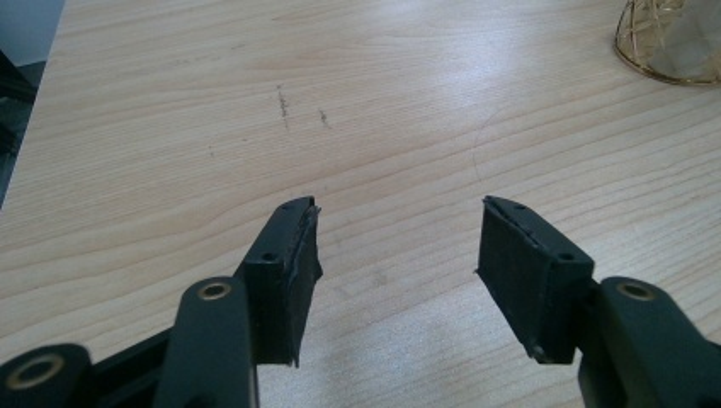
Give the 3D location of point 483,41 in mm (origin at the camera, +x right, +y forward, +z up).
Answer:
(80, 241, 107)

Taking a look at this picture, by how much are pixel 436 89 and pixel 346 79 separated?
55 millimetres

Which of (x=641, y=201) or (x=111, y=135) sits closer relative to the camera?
(x=641, y=201)

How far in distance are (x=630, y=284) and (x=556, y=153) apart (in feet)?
0.430

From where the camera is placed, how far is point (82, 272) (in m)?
0.162

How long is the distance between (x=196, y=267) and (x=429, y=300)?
100mm

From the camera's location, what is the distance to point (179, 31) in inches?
10.69

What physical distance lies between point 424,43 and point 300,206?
18.8 cm

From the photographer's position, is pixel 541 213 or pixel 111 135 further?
pixel 111 135

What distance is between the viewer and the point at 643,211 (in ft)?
0.529

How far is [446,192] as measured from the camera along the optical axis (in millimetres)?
173

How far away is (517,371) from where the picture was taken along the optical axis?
12.8 centimetres

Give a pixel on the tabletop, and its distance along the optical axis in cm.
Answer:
[383, 109], 20.9 cm

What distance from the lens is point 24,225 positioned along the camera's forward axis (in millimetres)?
179

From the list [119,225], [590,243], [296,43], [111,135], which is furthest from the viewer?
[296,43]

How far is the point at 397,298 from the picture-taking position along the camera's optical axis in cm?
14.6

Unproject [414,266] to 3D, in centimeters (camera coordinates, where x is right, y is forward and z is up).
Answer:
(2.2, 15.3, -2.6)

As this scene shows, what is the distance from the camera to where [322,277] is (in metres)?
0.153
